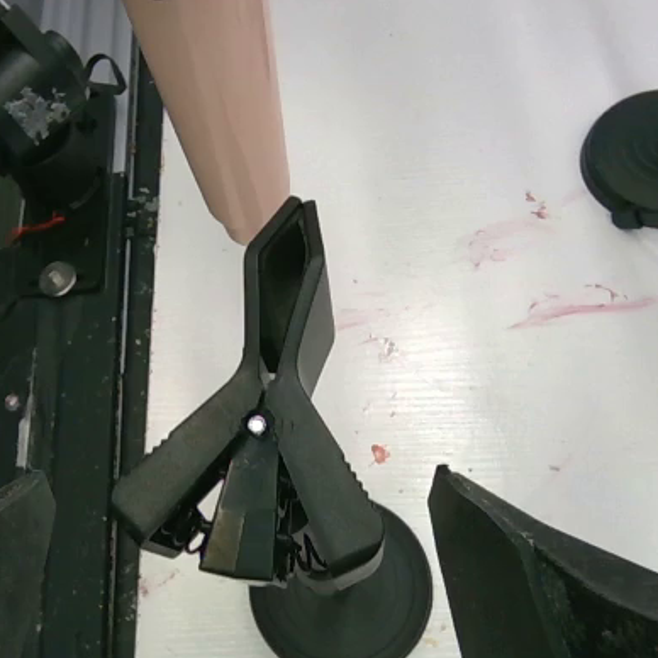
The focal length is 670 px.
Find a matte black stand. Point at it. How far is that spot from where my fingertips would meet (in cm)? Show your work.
Where the fingertips would meet: pixel (240, 488), depth ≈ 14.9 cm
Matte black stand: pixel (256, 541), depth ≈ 12.1 cm
Ahead = object depth - fingertip depth = 12.1 - 14.9 = -2.8 cm
Right of the fingertips ≈ 0.4 cm
Down from the fingertips ≈ 0.6 cm
Straight-line distance = sqrt(ahead^2 + right^2 + down^2) = sqrt((-2.8)^2 + 0.4^2 + 0.6^2) = 2.9 cm
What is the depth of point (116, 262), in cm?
51.3
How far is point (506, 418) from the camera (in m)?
0.42
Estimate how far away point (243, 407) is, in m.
0.13
